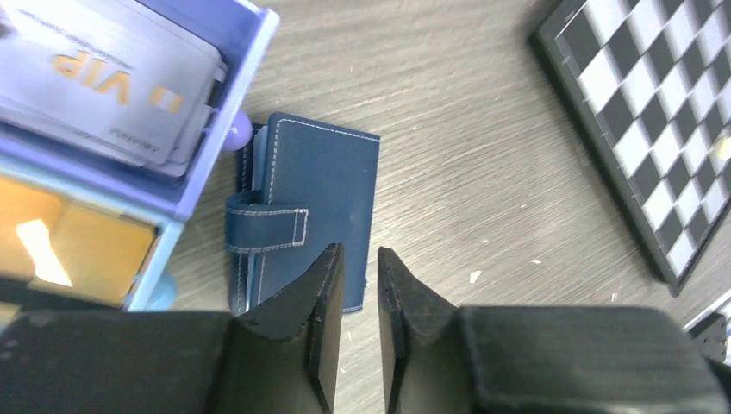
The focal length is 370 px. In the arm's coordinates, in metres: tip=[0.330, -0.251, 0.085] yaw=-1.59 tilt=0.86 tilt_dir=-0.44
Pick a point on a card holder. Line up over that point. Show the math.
Card holder: pixel (303, 216)
Going straight down, the gripper lands at: (319, 234)
Gap right in the picture ~ -0.010 m
Gap up in the picture ~ 0.010 m
Picture right, in the arm's axes = (cos(yaw), sin(yaw)) = (cos(-1.59), sin(-1.59)) = (-0.019, -1.000)
Picture up, in the arm's axes = (-sin(yaw), cos(yaw)) = (1.000, -0.019)
Move = gap right * picture right + gap up * picture up = -0.010 * (-0.019, -1.000) + 0.010 * (1.000, -0.019) = (0.010, 0.010) m
Target = tip + move = (0.330, -0.251) + (0.010, 0.010) = (0.340, -0.241) m
Distance to move = sqrt(0.010**2 + 0.010**2) = 0.014 m
Already lined up (within 0.02 m)? 0.014 < 0.02, so yes
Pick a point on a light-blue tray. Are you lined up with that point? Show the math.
Light-blue tray: pixel (185, 203)
Going straight down, the gripper lands at: (319, 234)
Gap right in the picture ~ -0.061 m
Gap up in the picture ~ 0.023 m
Picture right, in the arm's axes = (cos(yaw), sin(yaw)) = (cos(-1.59), sin(-1.59)) = (-0.019, -1.000)
Picture up, in the arm's axes = (-sin(yaw), cos(yaw)) = (1.000, -0.019)
Move = gap right * picture right + gap up * picture up = -0.061 * (-0.019, -1.000) + 0.023 * (1.000, -0.019) = (0.024, 0.061) m
Target = tip + move = (0.330, -0.251) + (0.024, 0.061) = (0.354, -0.190) m
Distance to move = sqrt(0.024**2 + 0.061**2) = 0.066 m
Lined up (within 0.02 m)? 0.066 >= 0.02, so no
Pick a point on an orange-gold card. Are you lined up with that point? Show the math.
Orange-gold card: pixel (81, 250)
Going straight down, the gripper lands at: (319, 234)
Gap right in the picture ~ -0.102 m
Gap up in the picture ~ -0.001 m
Picture right, in the arm's axes = (cos(yaw), sin(yaw)) = (cos(-1.59), sin(-1.59)) = (-0.019, -1.000)
Picture up, in the arm's axes = (-sin(yaw), cos(yaw)) = (1.000, -0.019)
Move = gap right * picture right + gap up * picture up = -0.102 * (-0.019, -1.000) + (-0.001) * (1.000, -0.019) = (0.001, 0.102) m
Target = tip + move = (0.330, -0.251) + (0.001, 0.102) = (0.331, -0.149) m
Distance to move = sqrt(0.001**2 + 0.102**2) = 0.102 m
Lined up (within 0.02 m)? 0.102 >= 0.02, so no
